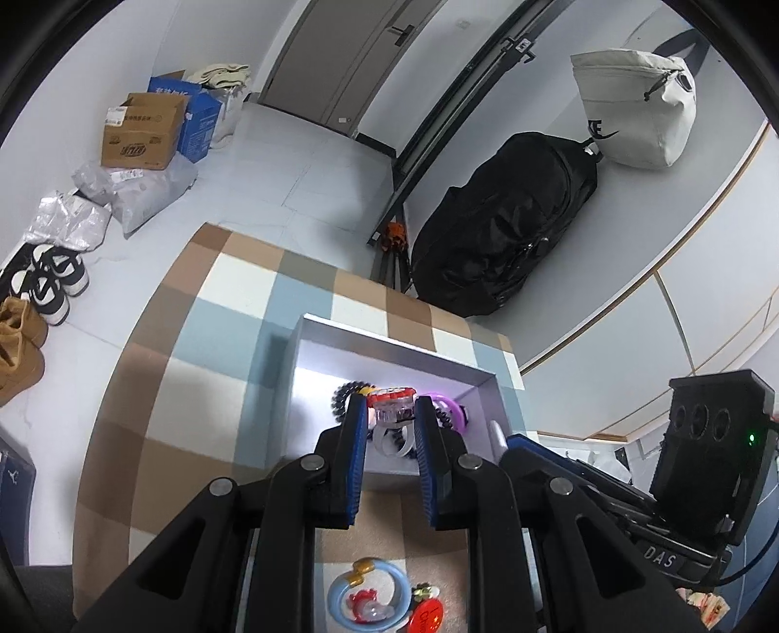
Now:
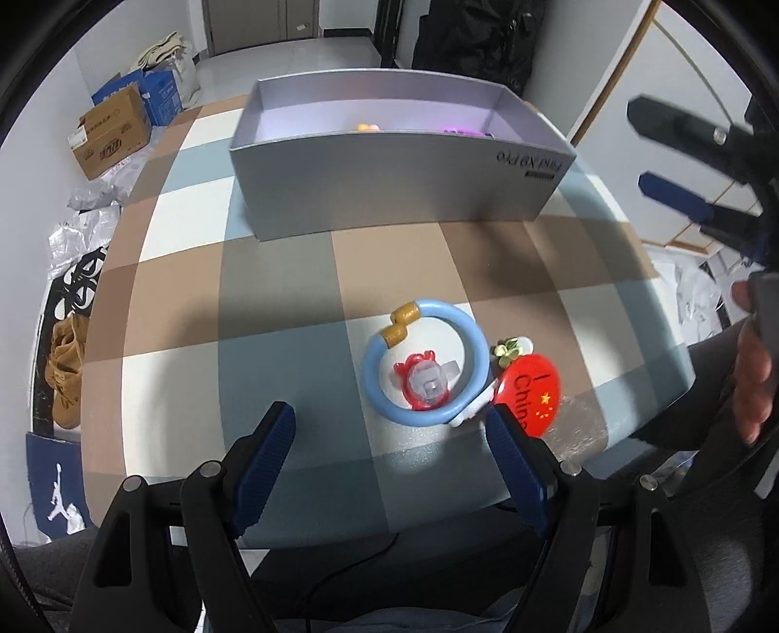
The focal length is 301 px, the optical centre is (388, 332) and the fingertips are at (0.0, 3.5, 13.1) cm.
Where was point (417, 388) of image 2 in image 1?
[363, 611]
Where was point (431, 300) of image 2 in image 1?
[382, 561]
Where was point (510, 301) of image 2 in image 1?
[431, 558]
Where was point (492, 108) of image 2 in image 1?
[476, 385]
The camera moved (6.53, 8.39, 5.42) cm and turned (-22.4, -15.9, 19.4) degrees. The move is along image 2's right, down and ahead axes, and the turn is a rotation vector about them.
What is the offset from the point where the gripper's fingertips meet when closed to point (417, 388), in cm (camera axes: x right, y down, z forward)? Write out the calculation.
Same point in image 1: (363, 611)
Lens distortion: too large to triangulate
Depth: about 11.6 cm
Right of the camera = (x - centre x) * depth / focal length = (417 - 388) * 11.6 / 301 = 1.1 cm
Down from the camera = (y - centre y) * depth / focal length = (388 - 332) * 11.6 / 301 = 2.2 cm
From the fingertips = (right, down, depth) - fingertips = (1.1, 2.2, 11.6) - (0.0, 3.5, 13.1) = (1.1, -1.3, -1.5) cm
Would the fingertips close on that exact spot? maybe
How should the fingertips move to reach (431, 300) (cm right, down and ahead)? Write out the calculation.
Same point in image 1: (382, 561)
Lens distortion: too large to triangulate
Depth: about 13.7 cm
Right of the camera = (x - centre x) * depth / focal length = (431 - 388) * 13.7 / 301 = 2.0 cm
Down from the camera = (y - centre y) * depth / focal length = (300 - 332) * 13.7 / 301 = -1.5 cm
From the fingertips = (right, down, depth) - fingertips = (2.0, -1.5, 13.7) - (0.0, 3.5, 13.1) = (2.0, -5.0, 0.6) cm
Would the fingertips close on that exact spot? no
